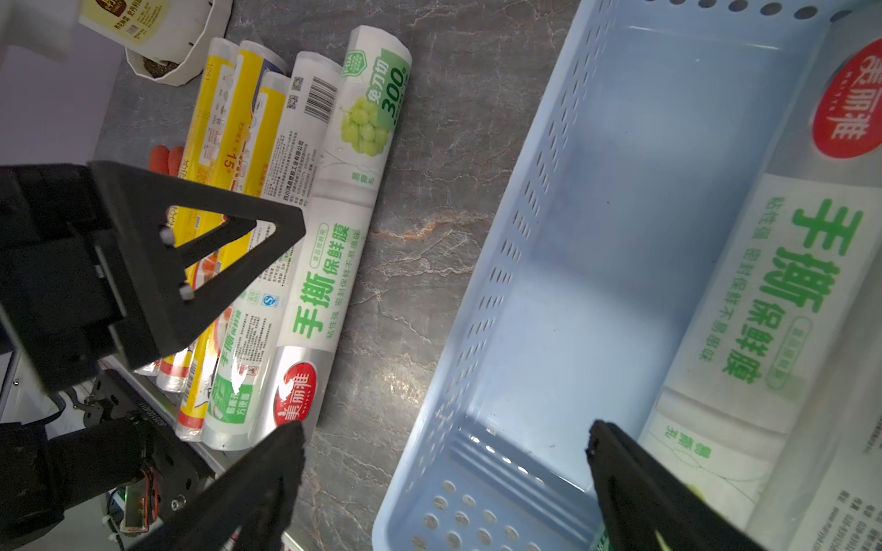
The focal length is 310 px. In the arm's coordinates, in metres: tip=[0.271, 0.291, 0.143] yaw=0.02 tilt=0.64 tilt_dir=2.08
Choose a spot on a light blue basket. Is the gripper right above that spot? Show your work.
Light blue basket: pixel (666, 100)
Spot straight below the gripper: (503, 364)
Gap right in the image ≈ 0.103 m
Gap up in the image ≈ 0.161 m
Image right, in the arm's axes = (cos(yaw), sin(yaw)) = (cos(0.02), sin(0.02)) = (1.000, 0.020)
Image up, in the arm's axes = (-sin(yaw), cos(yaw)) = (-0.020, 1.000)
Move = gap right · image right + gap up · image up = 0.103 · (1.000, 0.020) + 0.161 · (-0.020, 1.000) = (0.100, 0.163) m
Target = tip + move = (0.271, 0.291) + (0.100, 0.163) = (0.371, 0.454) m
Distance to move = √(0.100² + 0.163²) = 0.191 m
Lined up (within 0.02 m)? 0.191 ≥ 0.02, so no
